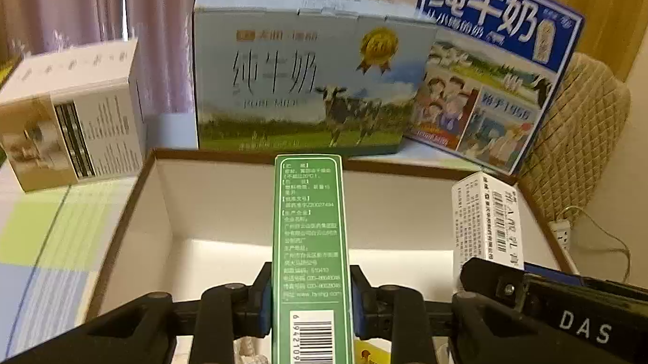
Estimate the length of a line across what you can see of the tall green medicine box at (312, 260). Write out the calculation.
Physical size ≈ 2.9 cm
Opposite edges: (272, 261), (348, 260)
Size in pixels = √((348 − 272)² + (261 − 260)²) = 76 px
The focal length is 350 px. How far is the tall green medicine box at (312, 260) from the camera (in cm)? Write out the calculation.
Distance = focal length × physical size ÷ size in pixels = 350 × 2.9 ÷ 76 = 13.4 cm
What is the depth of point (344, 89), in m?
0.402
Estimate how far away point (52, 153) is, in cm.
32.9
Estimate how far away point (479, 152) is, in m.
0.504
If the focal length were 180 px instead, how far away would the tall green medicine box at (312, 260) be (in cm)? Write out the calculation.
Distance = focal length × physical size ÷ size in pixels = 180 × 2.9 ÷ 76 = 6.9 cm
